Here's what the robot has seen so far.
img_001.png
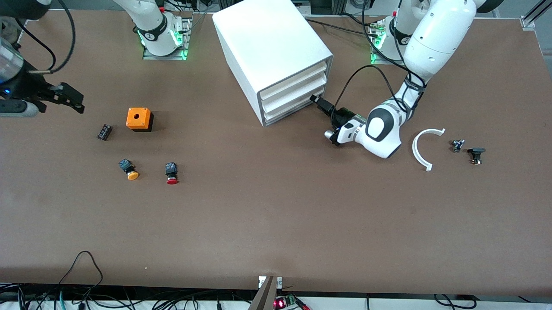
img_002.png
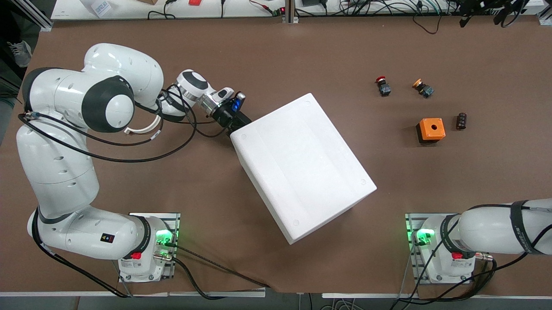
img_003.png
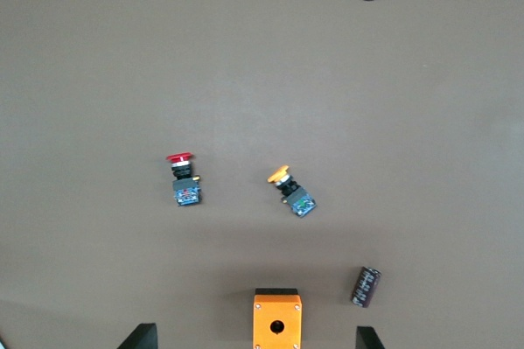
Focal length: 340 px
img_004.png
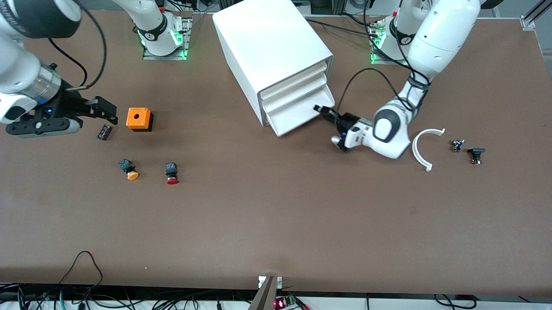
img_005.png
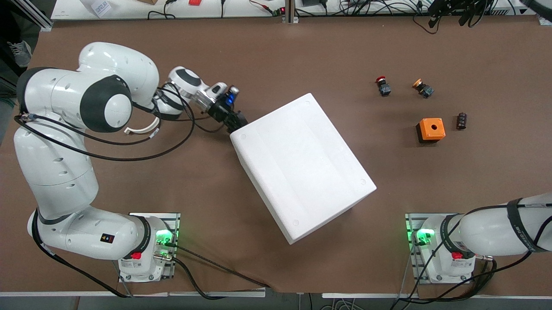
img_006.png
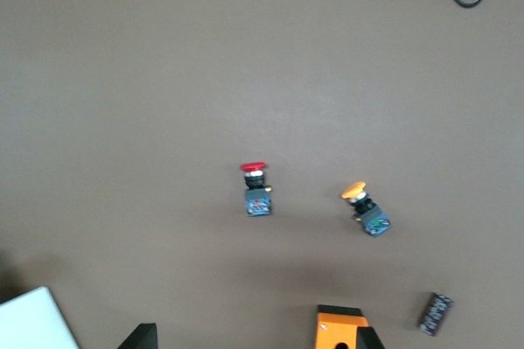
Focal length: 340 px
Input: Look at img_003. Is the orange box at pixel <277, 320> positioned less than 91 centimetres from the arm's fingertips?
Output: yes
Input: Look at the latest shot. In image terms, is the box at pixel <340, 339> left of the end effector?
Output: no
